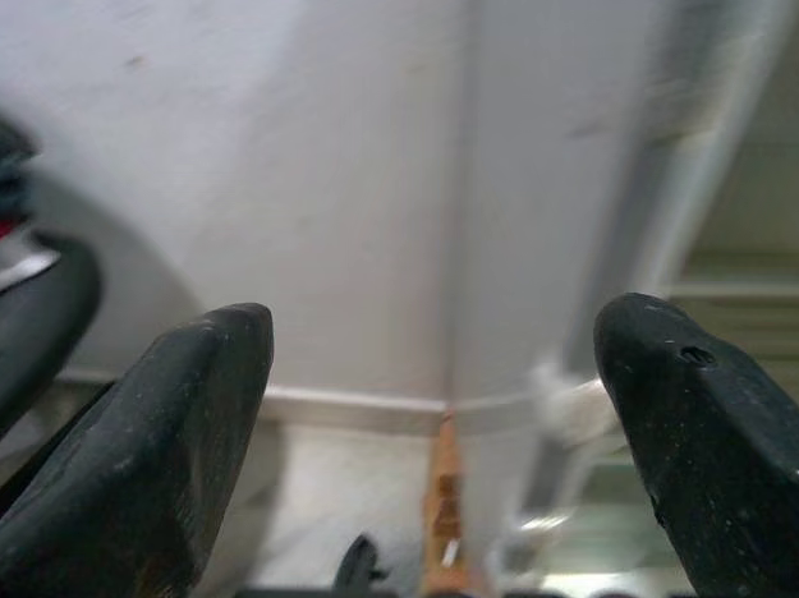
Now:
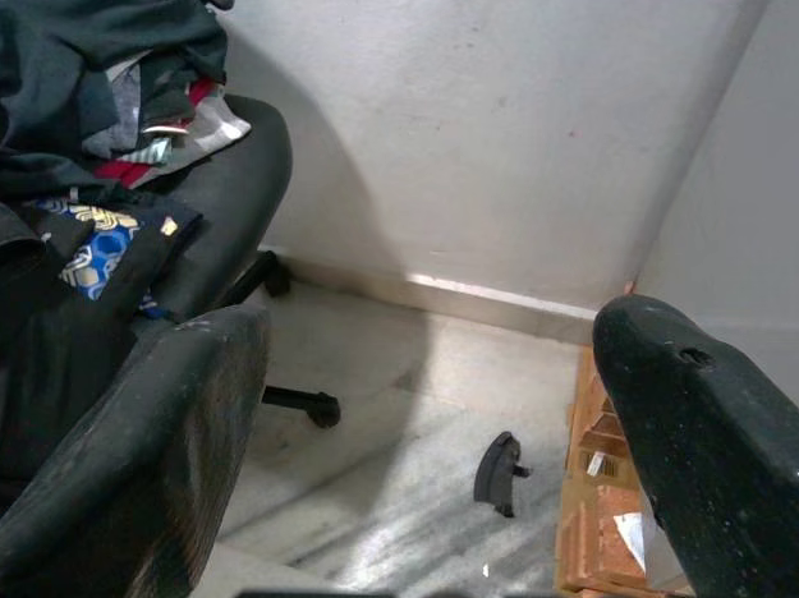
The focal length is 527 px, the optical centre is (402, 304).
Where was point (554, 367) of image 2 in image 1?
[407, 461]
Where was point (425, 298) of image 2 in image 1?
[279, 410]
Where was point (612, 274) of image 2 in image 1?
[440, 364]
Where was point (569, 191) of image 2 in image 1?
[381, 293]
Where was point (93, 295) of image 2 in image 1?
out of view
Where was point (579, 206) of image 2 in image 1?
[394, 305]
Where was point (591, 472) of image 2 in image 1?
[446, 563]
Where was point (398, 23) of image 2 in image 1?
[202, 162]
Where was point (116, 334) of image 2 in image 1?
out of view
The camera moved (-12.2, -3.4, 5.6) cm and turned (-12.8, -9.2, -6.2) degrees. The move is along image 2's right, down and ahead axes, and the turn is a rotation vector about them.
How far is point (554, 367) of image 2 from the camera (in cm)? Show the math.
Match in image 1: (407, 461)
Lens distortion: small
Corrected for the turn = (407, 461) rotated by (12.8, 9.2, 6.2) degrees = (480, 344)
Disparity in x = 480 − 554 = -74 px
Pixels from centre = 480 − 402 = 78 px
Depth = (focal length × move right − pixels from centre × move ahead) / disparity = (527 × (-12.2) − 78 × 5.6) / (-74) = (-6429.4 − 436.8) / (-74) = -6866.2 / (-74) = 92.8 cm
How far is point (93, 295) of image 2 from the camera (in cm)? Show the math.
Match in image 1: out of view, so can't triangulate
Depth ≈ 41.2 cm
